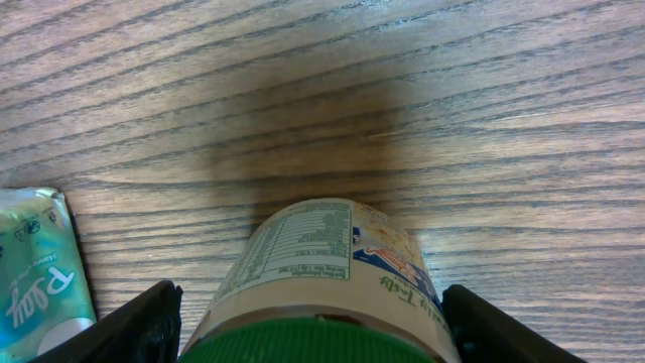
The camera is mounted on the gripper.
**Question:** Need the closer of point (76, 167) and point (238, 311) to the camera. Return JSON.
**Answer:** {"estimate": "point (238, 311)"}

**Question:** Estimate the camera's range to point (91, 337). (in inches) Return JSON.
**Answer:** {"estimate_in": 2.5}

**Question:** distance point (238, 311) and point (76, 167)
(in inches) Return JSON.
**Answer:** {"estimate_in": 3.9}

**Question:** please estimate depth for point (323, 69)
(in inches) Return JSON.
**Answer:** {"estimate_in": 4.0}

